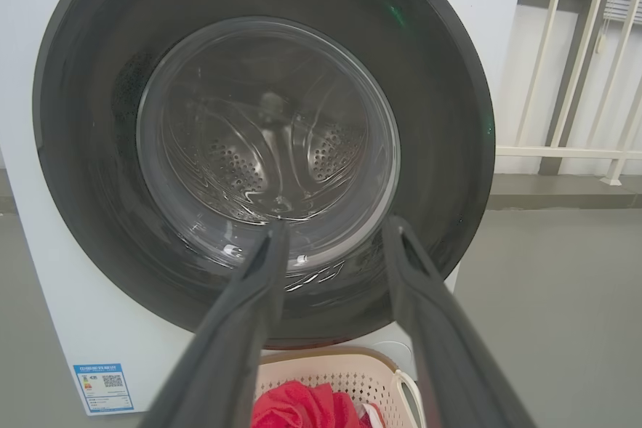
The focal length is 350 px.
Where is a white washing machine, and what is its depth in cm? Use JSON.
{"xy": [242, 58], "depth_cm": 41.3}
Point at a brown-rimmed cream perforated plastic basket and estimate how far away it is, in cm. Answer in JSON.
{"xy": [362, 374], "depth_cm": 58.5}
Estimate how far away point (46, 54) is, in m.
0.333
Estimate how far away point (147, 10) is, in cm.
33.8
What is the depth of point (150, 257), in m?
0.438
